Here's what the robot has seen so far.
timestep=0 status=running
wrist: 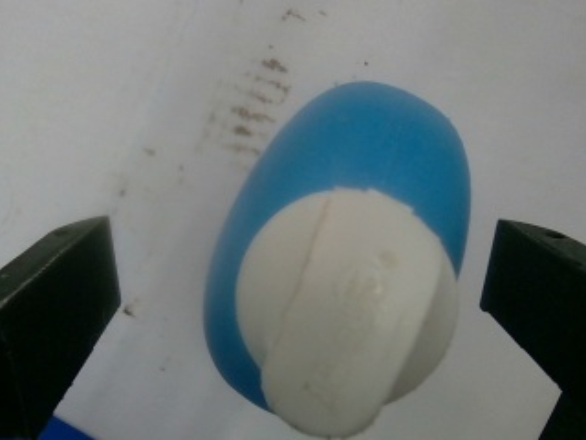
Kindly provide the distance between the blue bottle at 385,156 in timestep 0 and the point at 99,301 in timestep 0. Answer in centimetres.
6.9
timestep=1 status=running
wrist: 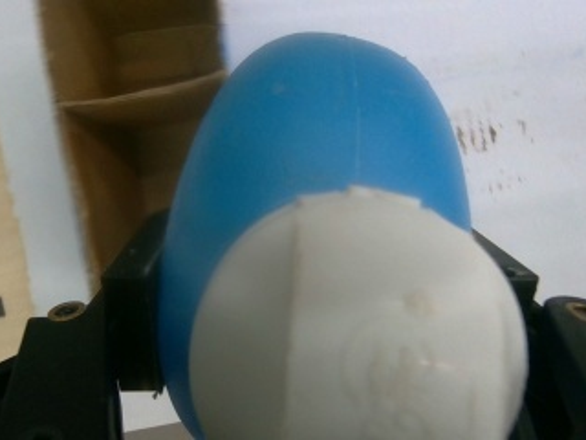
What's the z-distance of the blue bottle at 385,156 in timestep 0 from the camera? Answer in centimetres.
7.9
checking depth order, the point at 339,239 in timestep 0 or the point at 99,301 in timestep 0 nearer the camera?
point at 339,239 in timestep 0
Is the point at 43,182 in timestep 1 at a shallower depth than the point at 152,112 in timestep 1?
no
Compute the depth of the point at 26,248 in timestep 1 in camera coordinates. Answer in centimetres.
37.5
